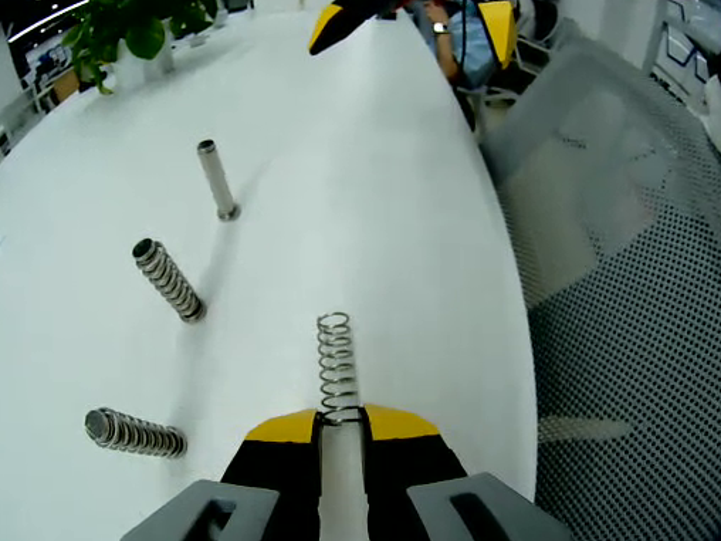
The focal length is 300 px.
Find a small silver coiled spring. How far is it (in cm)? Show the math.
Position in the image: (337, 352)
Opposite edges: (319, 369), (355, 367)
Apparent size = √((355 - 319)² + (369 - 367)²) = 36 px
Physical size ≈ 1.7 cm
Depth = focal length × physical size / apparent size = 300 × 1.7 / 36 = 14.2 cm
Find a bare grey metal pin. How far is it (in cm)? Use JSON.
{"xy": [213, 179], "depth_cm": 17.4}
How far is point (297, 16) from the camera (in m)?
0.812
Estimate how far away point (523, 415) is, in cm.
12.1
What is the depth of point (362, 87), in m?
0.332
